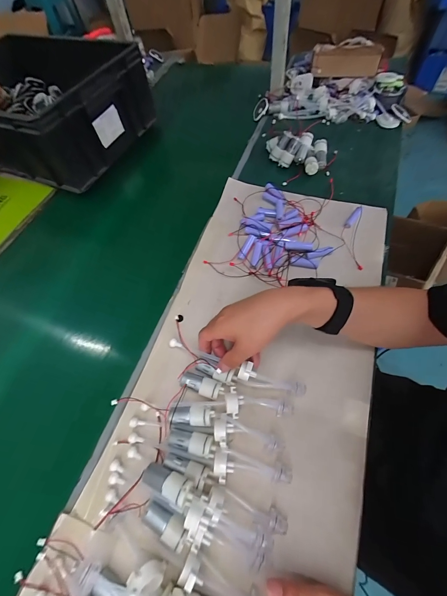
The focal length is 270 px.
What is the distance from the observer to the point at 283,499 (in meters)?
0.338

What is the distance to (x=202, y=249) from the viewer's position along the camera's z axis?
1.729ft

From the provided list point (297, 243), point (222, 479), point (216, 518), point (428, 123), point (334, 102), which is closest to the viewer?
point (216, 518)

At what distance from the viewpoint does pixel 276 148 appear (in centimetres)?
61.2

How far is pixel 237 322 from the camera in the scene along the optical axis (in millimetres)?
344

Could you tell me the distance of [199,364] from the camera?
0.399m

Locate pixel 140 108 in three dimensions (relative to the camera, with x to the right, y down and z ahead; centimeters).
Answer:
(-22.1, -50.5, 72.2)

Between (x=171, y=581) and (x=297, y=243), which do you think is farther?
(x=297, y=243)

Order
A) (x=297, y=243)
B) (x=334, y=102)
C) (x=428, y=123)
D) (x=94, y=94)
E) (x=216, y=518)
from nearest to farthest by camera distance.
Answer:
(x=216, y=518) < (x=297, y=243) < (x=94, y=94) < (x=334, y=102) < (x=428, y=123)

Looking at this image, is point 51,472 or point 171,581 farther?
point 51,472

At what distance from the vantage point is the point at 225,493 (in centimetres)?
32.8

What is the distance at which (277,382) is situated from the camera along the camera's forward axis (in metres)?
0.391

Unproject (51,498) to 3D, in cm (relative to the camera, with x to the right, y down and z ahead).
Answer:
(-30.4, 35.4, 47.9)

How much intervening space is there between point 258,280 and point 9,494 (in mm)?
557

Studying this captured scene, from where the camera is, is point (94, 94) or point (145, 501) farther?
point (94, 94)

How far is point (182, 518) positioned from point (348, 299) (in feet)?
1.093

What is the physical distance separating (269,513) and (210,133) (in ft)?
5.110

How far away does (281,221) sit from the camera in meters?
0.528

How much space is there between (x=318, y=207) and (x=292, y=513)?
1.672 ft

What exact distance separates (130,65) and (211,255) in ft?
1.670

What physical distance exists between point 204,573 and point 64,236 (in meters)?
0.741

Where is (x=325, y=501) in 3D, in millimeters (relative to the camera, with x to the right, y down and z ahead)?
(126, 252, 336)

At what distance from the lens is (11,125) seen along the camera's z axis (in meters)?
0.536
